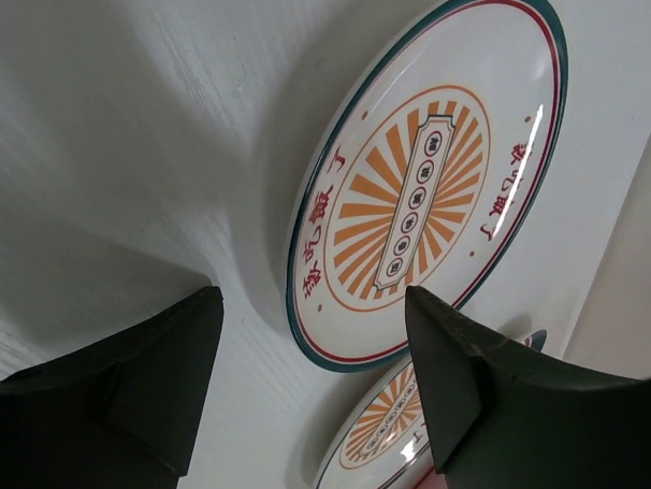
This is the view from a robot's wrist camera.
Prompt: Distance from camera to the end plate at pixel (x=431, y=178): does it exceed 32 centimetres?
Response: no

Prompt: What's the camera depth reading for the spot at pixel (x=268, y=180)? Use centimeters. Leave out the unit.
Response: 13.9

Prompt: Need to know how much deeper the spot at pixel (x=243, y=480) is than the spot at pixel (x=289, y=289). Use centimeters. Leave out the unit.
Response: 7.8

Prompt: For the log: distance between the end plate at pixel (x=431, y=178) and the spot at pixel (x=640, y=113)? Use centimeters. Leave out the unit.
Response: 29.1

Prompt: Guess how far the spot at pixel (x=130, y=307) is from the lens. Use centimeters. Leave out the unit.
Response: 13.0

